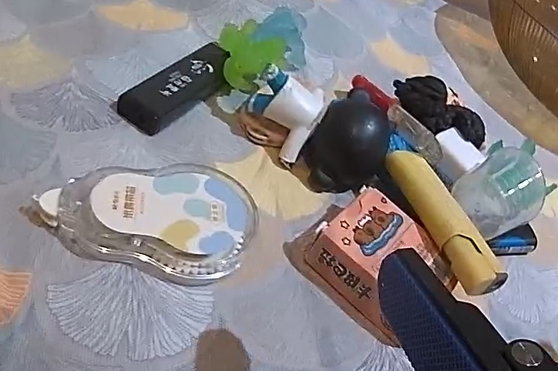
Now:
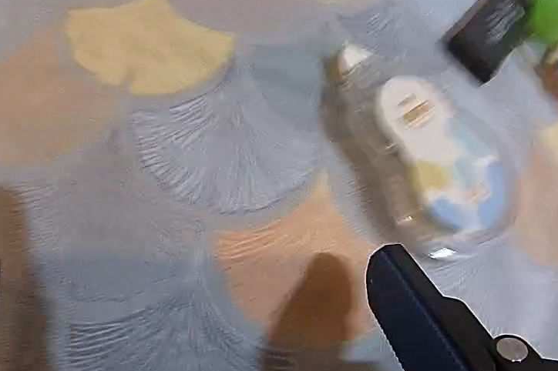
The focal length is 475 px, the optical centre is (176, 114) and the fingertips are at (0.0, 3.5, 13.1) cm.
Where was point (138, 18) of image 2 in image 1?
out of view
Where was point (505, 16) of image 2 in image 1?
[189, 73]
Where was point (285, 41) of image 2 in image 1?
out of view
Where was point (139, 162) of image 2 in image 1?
out of view
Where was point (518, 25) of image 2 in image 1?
[204, 78]
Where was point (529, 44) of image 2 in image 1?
[222, 95]
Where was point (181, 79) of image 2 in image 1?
out of view
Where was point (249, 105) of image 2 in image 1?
out of view
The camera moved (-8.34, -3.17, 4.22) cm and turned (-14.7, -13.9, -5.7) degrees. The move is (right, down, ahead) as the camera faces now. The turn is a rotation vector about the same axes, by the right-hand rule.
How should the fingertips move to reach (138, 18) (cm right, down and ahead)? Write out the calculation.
Match in image 1: out of view, so can't triangulate
Depth by eye ~ 16.5 cm
Right of the camera = (x - centre x) * depth / focal length = (138 - 176) * 16.5 / 475 = -1.3 cm
Down from the camera = (y - centre y) * depth / focal length = (18 - 114) * 16.5 / 475 = -3.3 cm
From the fingertips = (right, down, depth) - fingertips = (-1.3, -3.3, 16.5) - (0.0, 3.5, 13.1) = (-1.3, -6.8, 3.4) cm
Between the fingers? no
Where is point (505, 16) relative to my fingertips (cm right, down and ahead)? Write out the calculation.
Match in image 1: (189, 73)
Lens distortion: too large to triangulate
Depth by eye ~ 17.8 cm
Right of the camera ~ 15.3 cm
Down from the camera ~ -4.6 cm
From the fingertips = (right, down, depth) - fingertips = (15.3, -4.6, 17.8) - (0.0, 3.5, 13.1) = (15.3, -8.1, 4.7) cm
Between the fingers? no
